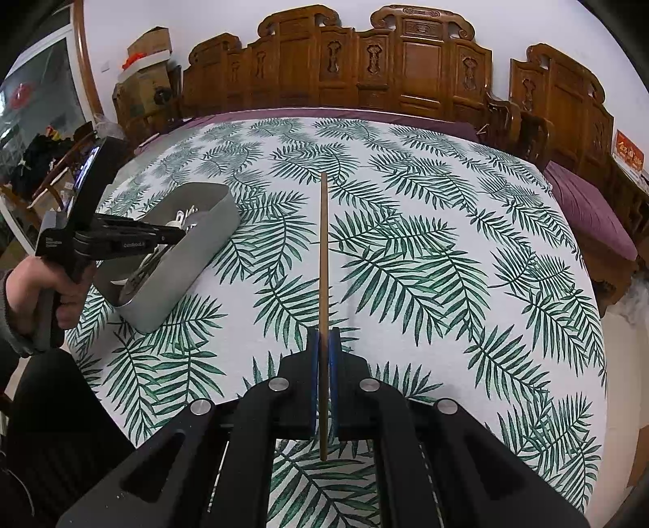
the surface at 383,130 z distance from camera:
0.542 metres.
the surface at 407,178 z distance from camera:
0.379 metres.
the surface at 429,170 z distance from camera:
0.396 metres.
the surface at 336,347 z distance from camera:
0.105 metres.
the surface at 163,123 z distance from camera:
1.382 metres.
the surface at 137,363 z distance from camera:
0.203 metres.
